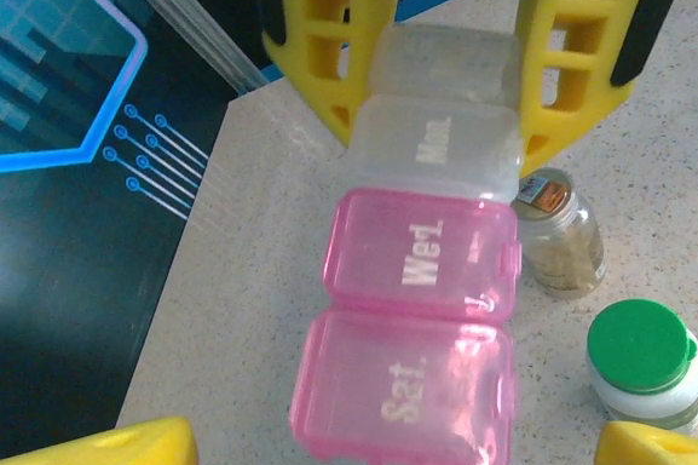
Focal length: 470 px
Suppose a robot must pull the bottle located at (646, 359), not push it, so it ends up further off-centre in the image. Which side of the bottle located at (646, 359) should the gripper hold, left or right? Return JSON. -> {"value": "right"}
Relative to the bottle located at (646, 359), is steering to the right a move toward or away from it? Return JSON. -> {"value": "toward"}
